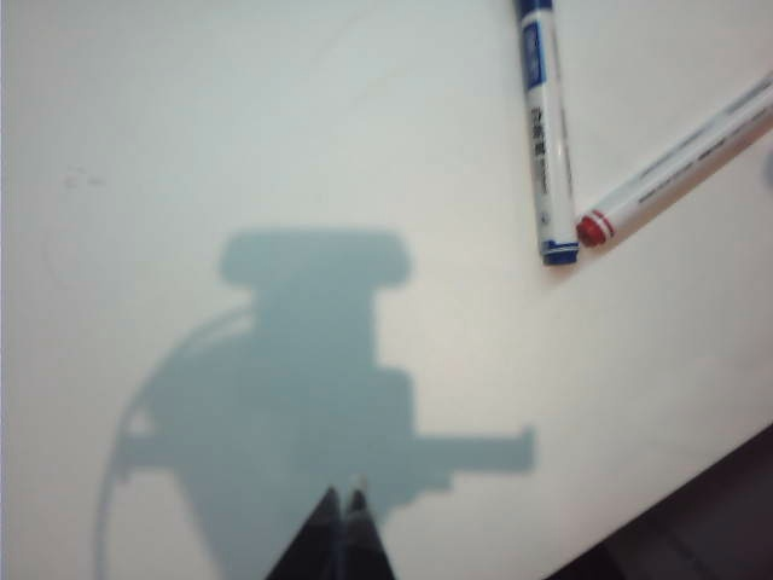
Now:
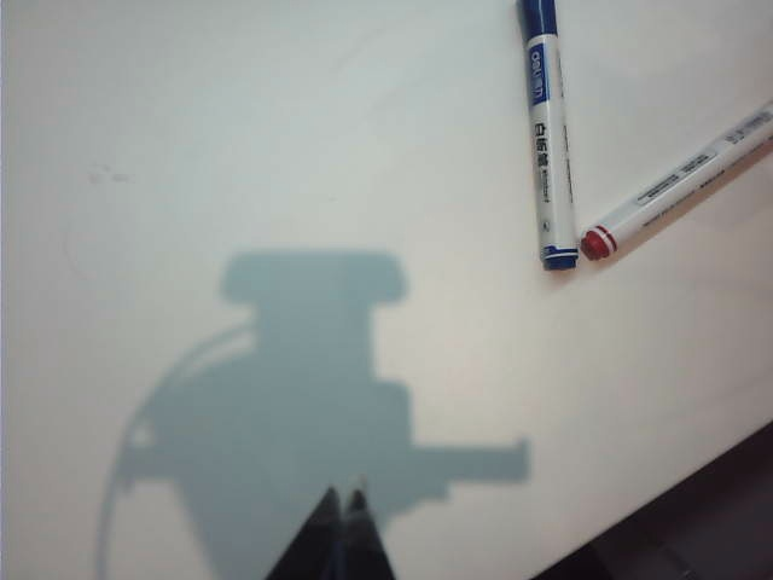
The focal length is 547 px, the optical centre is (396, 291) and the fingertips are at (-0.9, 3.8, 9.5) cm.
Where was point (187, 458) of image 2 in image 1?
[186, 447]
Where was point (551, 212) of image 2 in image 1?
[550, 204]
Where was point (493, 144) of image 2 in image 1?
[487, 133]
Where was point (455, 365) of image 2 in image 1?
[458, 355]
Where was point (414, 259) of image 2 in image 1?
[416, 245]
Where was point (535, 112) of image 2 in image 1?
[531, 97]
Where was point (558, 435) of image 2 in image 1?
[564, 426]
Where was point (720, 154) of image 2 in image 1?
[717, 125]
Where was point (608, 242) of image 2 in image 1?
[604, 227]
